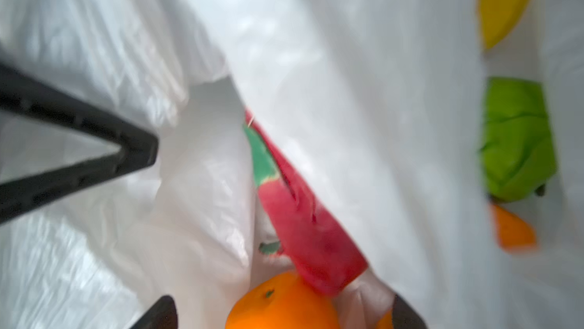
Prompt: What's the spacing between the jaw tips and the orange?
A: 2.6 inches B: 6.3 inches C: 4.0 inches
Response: A

